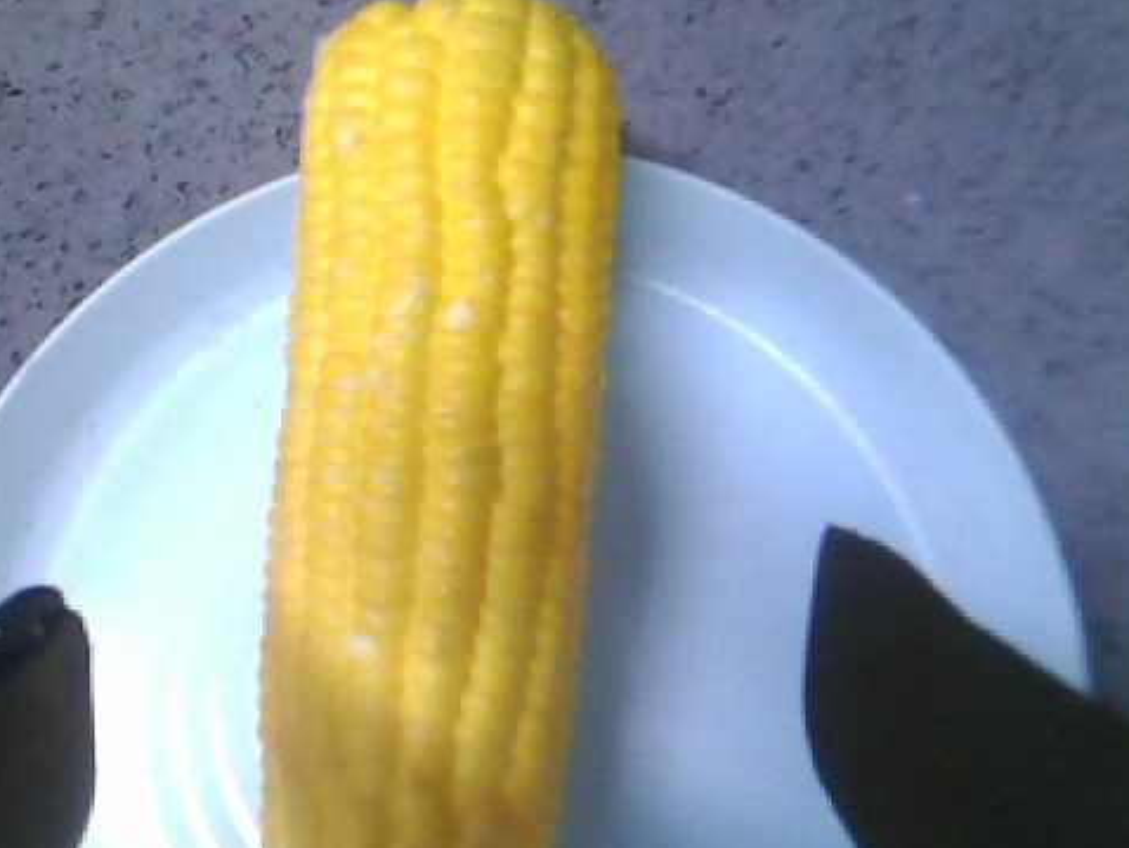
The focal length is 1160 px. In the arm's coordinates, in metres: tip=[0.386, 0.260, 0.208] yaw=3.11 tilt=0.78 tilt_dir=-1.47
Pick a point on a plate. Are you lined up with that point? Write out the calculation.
Plate: at (785, 405)
Going straight down, the gripper lands at: (505, 709)
Gap right in the picture ≈ 0.047 m
Gap up in the picture ≈ 0.053 m
Picture right, in the arm's axes = (cos(yaw), sin(yaw)) = (cos(3.11), sin(3.11)) = (-1.000, 0.032)
Picture up, in the arm's axes = (-sin(yaw), cos(yaw)) = (-0.032, -1.000)
Move = gap right × picture right + gap up × picture up = 0.047 × (-1.000, 0.032) + 0.053 × (-0.032, -1.000) = (-0.049, -0.051) m
New position = tip + move = (0.386, 0.260) + (-0.049, -0.051) = (0.337, 0.209) m
Distance to move = √((-0.049)² + (-0.051)²) = 0.071 m
Lined up (within 0.02 m)? 0.071 ≥ 0.02, so no
